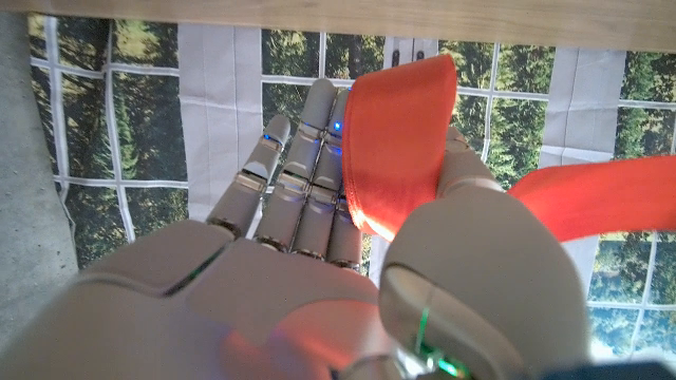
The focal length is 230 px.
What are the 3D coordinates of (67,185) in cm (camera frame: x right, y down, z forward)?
(-56.4, -2.4, 48.1)

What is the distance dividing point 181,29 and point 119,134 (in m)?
0.222

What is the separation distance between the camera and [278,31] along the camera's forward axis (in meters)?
0.439

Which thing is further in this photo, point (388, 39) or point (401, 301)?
point (388, 39)

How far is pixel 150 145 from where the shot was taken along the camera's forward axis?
464 millimetres

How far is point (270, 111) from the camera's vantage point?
1.515 ft

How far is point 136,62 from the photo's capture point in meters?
0.441

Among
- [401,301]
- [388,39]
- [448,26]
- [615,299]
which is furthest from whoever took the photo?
[615,299]

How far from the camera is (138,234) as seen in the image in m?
0.500

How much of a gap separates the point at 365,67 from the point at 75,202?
63.5cm

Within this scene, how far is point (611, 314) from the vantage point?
527 millimetres

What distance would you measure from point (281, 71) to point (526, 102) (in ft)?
1.591

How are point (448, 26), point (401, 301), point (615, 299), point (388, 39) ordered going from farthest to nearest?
point (615, 299) → point (388, 39) → point (448, 26) → point (401, 301)

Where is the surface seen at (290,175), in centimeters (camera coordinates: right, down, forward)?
(-2.4, -1.0, 11.2)

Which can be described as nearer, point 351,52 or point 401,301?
point 401,301

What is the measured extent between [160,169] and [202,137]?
107 mm

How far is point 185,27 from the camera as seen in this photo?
0.434 m

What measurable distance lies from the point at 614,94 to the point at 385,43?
473 mm

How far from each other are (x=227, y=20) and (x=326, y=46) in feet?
0.579

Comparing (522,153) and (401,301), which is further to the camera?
(522,153)

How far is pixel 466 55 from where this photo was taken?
449 mm

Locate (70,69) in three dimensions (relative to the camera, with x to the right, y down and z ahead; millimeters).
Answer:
(-521, -228, 450)

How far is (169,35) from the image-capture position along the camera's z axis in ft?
1.433
